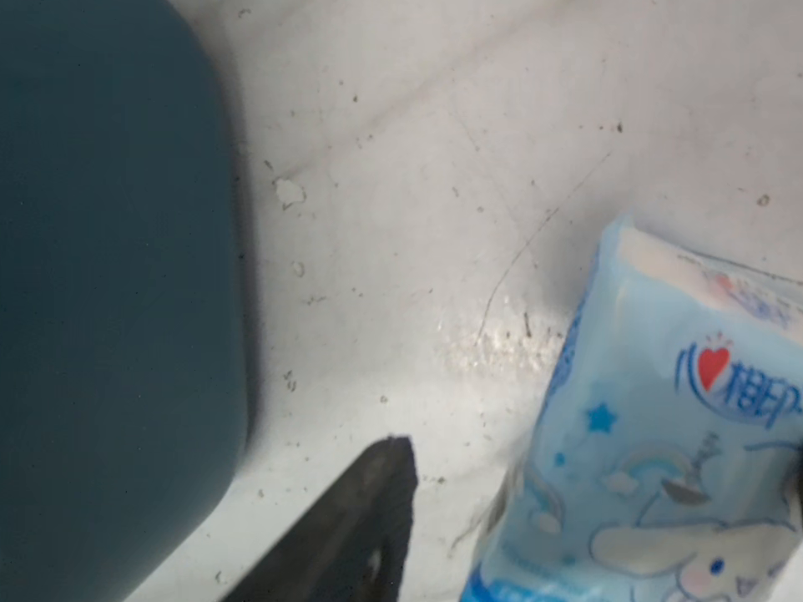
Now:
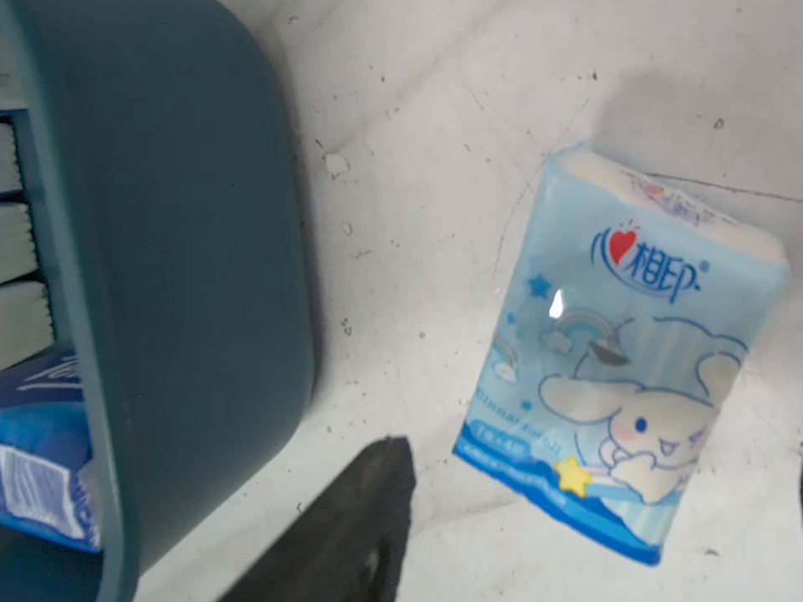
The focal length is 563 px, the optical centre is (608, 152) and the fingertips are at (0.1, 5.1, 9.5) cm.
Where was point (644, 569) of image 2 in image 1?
out of view
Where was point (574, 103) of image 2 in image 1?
[592, 156]
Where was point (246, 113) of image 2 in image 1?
[178, 128]
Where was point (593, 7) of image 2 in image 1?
[626, 48]
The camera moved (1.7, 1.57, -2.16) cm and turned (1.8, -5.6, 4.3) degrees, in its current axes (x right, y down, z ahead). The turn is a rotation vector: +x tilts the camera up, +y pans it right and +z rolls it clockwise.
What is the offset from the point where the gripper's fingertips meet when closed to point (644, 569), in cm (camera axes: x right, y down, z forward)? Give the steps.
In image 1: out of view, so can't triangulate
Estimated depth ≈ 15.2 cm
Right of the camera ≈ 1.0 cm
Down from the camera ≈ 10.5 cm
Offset = (right, down, depth) − fingertips = (1.0, 10.5, 15.2) − (0.1, 5.1, 9.5) = (0.9, 5.4, 5.7) cm
Between the fingers? no
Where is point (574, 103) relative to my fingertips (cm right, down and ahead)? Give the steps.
In image 1: (592, 156)
Lens distortion: small
With the camera's turn undone = (592, 156) rotated by (-1.8, 5.6, -4.3) degrees = (648, 173)
Disparity in x = 648 − 574 = 74 px
Pixels from centre = 648 − 608 = 40 px
Depth = (focal length × move right − pixels from centre × move ahead) / disparity = (563 × 1.7 − 40 × (-2.16)) / 74 = (957.1 − (-86.4)) / 74 = 1043.5 / 74 = 14.1 cm
Right of the camera = (x − centre x) × depth / focal length = (574 − 608) × 14.1 / 563 = -0.9 cm
Down from the camera = (y − centre y) × depth / focal length = (103 − 152) × 14.1 / 563 = -1.2 cm
Offset = (right, down, depth) − fingertips = (-0.9, -1.2, 14.1) − (0.1, 5.1, 9.5) = (-1.0, -6.3, 4.6) cm
Between the fingers? no
